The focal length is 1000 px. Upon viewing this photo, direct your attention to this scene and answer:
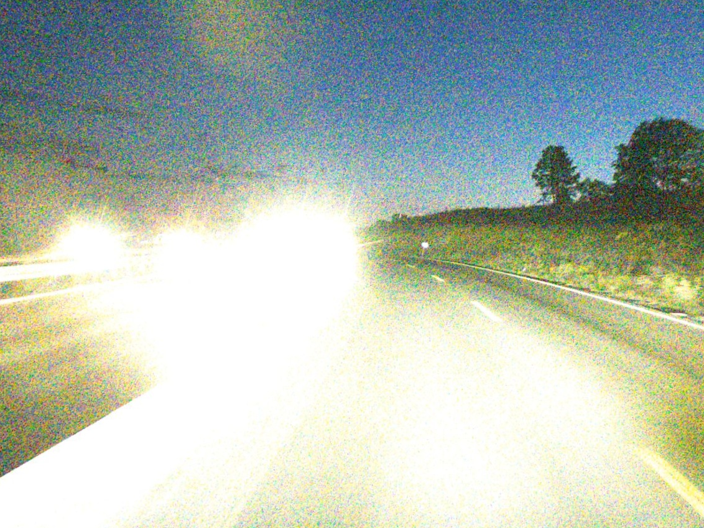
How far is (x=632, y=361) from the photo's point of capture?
1324cm

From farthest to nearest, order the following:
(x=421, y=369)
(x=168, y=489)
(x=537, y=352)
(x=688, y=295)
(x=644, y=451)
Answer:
(x=688, y=295) > (x=537, y=352) > (x=421, y=369) > (x=644, y=451) > (x=168, y=489)

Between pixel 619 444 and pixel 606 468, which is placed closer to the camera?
pixel 606 468

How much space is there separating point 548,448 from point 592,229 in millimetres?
65828

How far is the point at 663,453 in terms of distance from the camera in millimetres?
7325

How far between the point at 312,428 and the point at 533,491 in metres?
2.70

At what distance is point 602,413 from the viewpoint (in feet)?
30.0

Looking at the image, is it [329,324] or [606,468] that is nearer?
[606,468]

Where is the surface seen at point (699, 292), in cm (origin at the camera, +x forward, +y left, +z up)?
(2561, -907, -72)

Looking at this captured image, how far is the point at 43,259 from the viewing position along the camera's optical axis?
25.4 metres

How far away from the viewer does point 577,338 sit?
53.6 ft

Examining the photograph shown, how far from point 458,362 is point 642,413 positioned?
4182mm

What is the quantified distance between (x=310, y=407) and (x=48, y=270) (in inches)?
675

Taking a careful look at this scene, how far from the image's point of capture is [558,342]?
51.4ft

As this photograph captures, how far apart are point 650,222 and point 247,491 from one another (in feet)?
189

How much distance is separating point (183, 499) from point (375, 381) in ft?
16.7

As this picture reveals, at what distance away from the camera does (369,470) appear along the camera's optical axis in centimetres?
685

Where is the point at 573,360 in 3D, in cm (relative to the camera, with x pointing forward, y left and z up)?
(1325, -295, -123)

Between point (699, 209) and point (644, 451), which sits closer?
point (644, 451)

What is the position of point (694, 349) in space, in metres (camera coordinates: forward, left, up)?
(14.94, -5.21, -1.24)

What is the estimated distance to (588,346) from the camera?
15.2 m

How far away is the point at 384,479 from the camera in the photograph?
6582 millimetres

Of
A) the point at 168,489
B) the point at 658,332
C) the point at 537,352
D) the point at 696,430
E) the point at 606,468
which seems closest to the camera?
the point at 168,489
